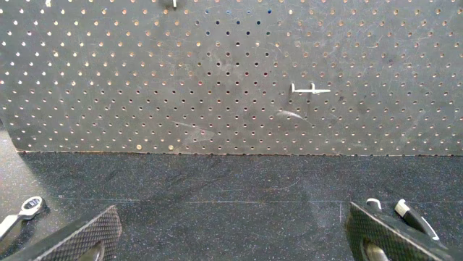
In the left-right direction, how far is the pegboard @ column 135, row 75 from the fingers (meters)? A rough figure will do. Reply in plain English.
That's 0.14 m to the left.
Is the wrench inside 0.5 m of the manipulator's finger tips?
Yep
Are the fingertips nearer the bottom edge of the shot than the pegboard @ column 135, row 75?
Yep.
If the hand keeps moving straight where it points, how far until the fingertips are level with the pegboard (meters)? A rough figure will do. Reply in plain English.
Roughly 0.25 m ahead of the tips.
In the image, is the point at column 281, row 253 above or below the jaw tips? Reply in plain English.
The point at column 281, row 253 appears below the jaw tips in the image.
